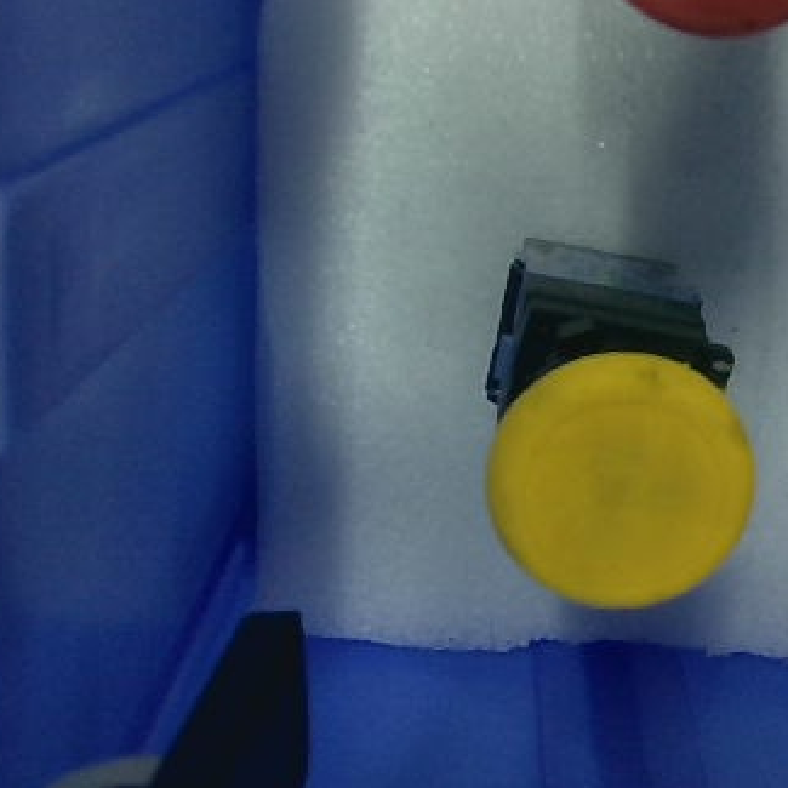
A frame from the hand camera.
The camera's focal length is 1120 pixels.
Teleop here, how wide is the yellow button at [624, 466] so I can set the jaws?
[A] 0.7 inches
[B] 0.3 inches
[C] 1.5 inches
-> [C] 1.5 inches
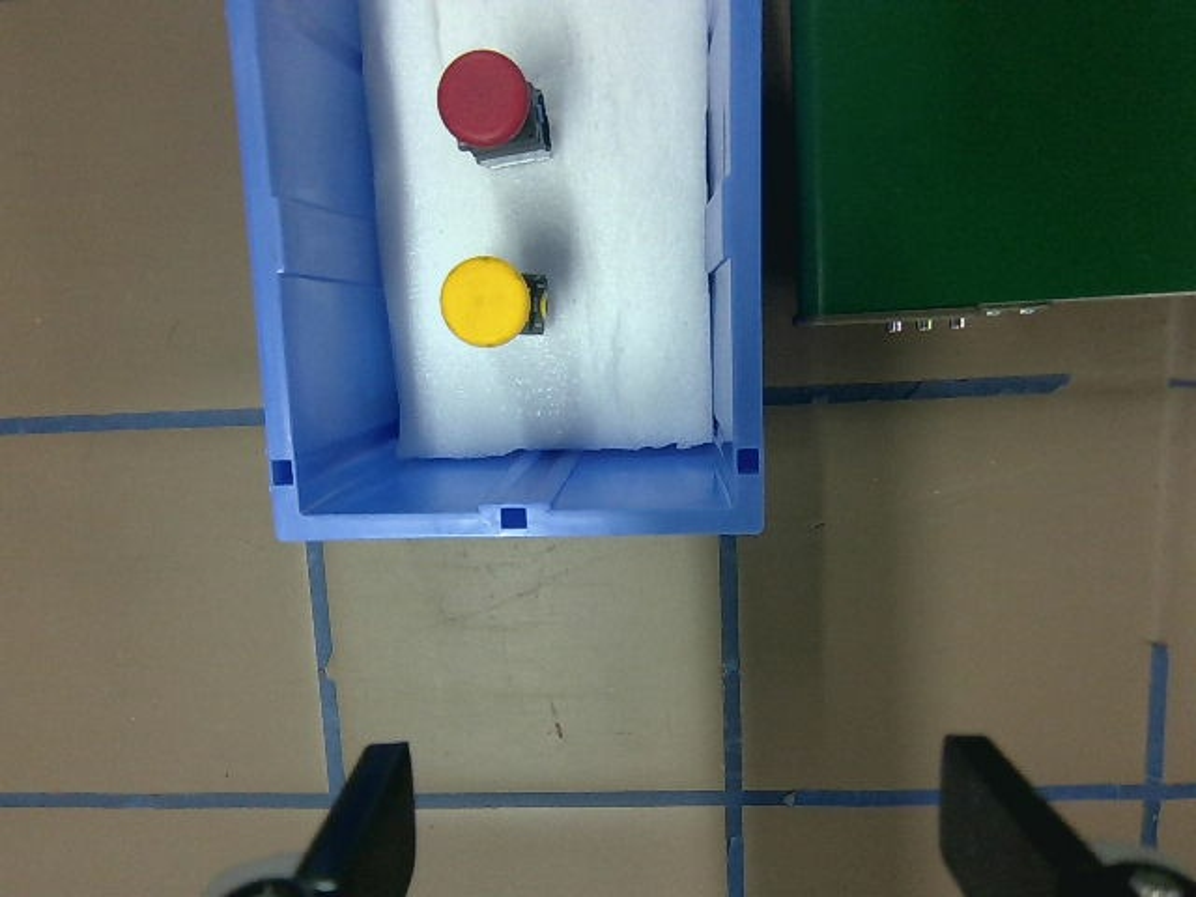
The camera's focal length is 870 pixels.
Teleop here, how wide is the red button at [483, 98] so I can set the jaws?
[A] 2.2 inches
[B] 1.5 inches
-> [B] 1.5 inches
